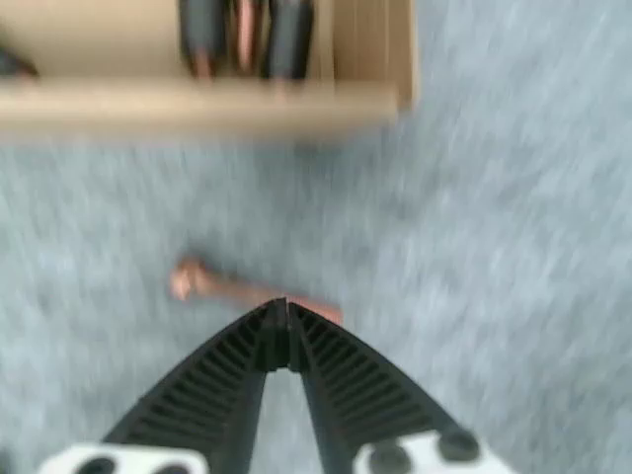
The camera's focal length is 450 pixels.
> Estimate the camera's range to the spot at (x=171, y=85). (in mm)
136 millimetres from the camera.
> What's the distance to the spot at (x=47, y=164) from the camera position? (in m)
Maybe 0.137 metres.
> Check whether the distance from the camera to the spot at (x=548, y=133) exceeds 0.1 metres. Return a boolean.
True
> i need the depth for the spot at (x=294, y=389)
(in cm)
17.4 centimetres, roughly.
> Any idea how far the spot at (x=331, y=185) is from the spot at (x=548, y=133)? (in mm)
Around 80 millimetres, point to point.
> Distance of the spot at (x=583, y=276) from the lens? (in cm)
About 17.8 centimetres from the camera.
